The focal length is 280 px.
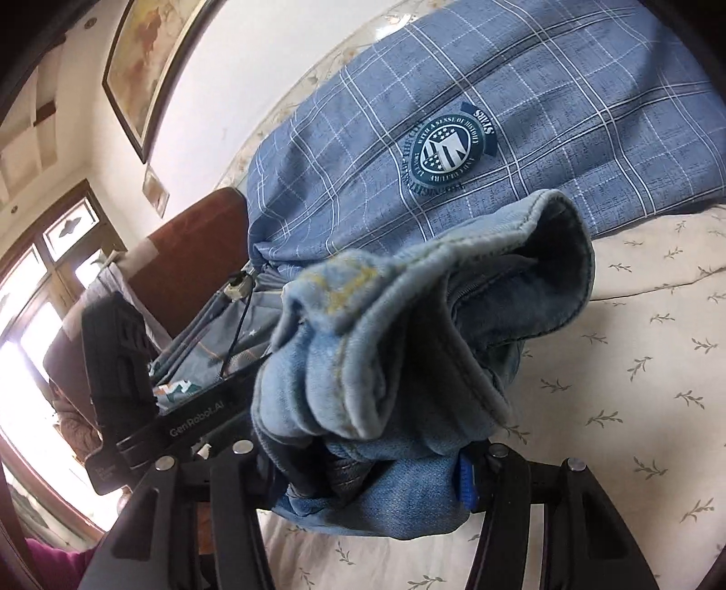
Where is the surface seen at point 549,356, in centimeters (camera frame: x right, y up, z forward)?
(14.8, -3.0, 19.2)

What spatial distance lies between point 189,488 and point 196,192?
1516mm

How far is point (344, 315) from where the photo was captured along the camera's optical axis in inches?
2.50

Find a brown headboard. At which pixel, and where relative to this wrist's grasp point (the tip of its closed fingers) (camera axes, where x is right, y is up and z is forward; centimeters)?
[190, 253], offset (-62.4, 26.8, 68.6)

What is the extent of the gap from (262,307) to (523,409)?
53.1 centimetres

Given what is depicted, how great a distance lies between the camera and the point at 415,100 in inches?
12.64

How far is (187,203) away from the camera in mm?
1209

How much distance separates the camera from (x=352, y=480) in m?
0.091

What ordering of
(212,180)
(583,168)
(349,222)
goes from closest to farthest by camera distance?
(583,168) < (349,222) < (212,180)

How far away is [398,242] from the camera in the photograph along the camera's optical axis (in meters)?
0.432

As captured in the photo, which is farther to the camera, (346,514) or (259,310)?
(259,310)

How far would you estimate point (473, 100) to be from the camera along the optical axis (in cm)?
28.1

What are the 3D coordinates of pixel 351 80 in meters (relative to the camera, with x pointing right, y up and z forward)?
(-0.029, 0.429, 0.360)

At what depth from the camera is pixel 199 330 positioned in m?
0.554

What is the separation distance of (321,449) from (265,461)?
2.0cm

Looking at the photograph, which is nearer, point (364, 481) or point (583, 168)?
point (364, 481)

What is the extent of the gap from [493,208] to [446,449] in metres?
0.335

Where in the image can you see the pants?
(408, 344)

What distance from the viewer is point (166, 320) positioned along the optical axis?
722 mm
